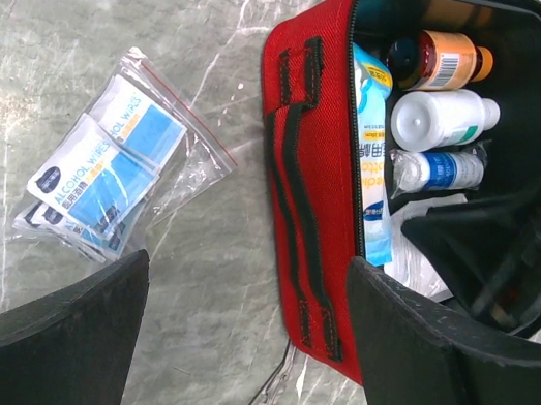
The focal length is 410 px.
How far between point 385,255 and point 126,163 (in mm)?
210

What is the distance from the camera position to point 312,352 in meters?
0.270

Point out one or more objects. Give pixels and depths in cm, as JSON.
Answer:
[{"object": "red fabric case", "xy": [310, 169], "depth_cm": 22.9}, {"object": "orange bottle", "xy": [445, 59], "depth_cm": 29.9}]

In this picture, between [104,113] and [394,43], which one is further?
[394,43]

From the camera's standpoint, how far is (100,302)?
0.104 m

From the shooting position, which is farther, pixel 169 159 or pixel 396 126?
pixel 396 126

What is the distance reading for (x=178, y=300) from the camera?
259 mm

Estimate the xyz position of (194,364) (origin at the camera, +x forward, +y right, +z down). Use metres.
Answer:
(0.268, -0.051, 0.109)

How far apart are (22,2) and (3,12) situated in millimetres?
11

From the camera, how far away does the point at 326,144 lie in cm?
22.2

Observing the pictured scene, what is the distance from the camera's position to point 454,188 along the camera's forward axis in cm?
34.6

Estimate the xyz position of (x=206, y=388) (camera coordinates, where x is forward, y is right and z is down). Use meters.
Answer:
(0.273, -0.044, 0.129)

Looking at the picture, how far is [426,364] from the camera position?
0.076m

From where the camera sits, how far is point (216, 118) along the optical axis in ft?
0.869

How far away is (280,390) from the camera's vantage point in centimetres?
30.6

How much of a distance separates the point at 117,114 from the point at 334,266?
0.489 feet

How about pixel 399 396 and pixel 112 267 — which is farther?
pixel 112 267

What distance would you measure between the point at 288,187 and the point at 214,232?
6.3 cm
